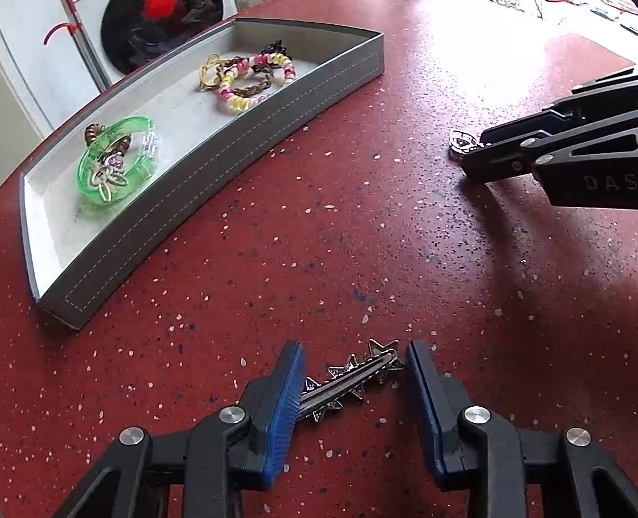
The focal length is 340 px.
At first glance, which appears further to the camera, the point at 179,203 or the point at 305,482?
the point at 179,203

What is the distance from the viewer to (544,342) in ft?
0.381

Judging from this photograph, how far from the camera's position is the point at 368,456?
0.108m

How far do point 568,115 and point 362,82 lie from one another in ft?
0.510

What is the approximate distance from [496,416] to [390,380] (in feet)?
0.184

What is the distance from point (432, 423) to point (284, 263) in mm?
105

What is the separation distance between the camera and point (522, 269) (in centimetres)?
13.6

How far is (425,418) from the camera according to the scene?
0.259ft

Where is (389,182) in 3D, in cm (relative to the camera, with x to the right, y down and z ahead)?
(3.8, -4.1, 17.8)

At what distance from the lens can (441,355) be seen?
0.124 metres

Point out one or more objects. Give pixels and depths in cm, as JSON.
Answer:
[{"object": "silver star-studded hair clip", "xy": [352, 380], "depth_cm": 12.1}, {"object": "red speckled table", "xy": [407, 239], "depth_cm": 15.6}]

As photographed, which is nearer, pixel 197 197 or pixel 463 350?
pixel 463 350

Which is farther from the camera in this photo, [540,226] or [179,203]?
[179,203]

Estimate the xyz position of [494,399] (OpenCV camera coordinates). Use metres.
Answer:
(0.066, 0.054, 0.110)

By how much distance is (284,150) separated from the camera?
20.8cm

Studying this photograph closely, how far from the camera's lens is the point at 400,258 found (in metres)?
0.151

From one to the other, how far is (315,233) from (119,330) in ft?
0.385

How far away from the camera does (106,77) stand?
2.709 feet
